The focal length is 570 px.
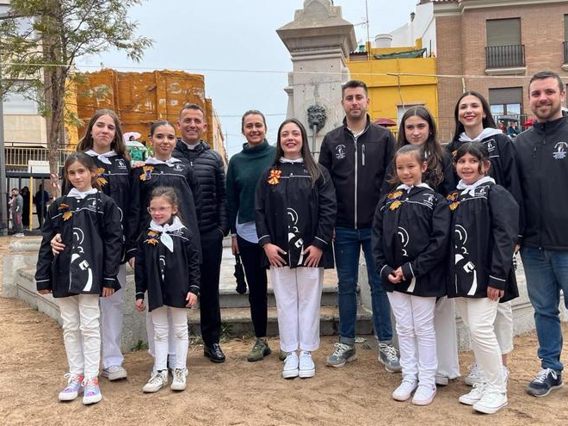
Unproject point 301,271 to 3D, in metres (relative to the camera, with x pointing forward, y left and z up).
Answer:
(4.30, -0.13, -0.44)

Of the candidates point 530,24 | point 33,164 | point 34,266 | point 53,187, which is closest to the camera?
point 34,266

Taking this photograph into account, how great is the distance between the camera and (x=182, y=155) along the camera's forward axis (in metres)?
4.65

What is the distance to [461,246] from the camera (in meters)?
3.53

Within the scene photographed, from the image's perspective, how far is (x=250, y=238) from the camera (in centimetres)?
459

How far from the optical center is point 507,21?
82.8ft

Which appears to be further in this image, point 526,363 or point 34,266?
point 34,266

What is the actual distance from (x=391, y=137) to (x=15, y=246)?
5703 millimetres

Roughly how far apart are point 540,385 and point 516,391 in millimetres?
180

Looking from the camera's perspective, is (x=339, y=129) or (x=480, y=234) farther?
(x=339, y=129)

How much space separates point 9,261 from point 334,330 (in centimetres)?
473

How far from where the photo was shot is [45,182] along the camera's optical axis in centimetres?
1962

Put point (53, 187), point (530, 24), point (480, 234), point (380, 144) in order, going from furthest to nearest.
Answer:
point (530, 24)
point (53, 187)
point (380, 144)
point (480, 234)

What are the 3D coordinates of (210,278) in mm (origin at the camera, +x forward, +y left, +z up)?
(4575, 588, -524)

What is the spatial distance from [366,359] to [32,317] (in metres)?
3.99

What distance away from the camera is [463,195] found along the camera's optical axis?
3601 millimetres

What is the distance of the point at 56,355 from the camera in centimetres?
515

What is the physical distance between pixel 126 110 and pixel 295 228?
21.2 meters

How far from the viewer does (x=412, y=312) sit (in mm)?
3781

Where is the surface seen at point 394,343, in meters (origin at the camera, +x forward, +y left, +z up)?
(4.69, -0.92, -1.09)

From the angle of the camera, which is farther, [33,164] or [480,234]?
[33,164]

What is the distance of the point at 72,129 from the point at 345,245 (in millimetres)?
21607

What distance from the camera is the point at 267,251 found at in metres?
4.23
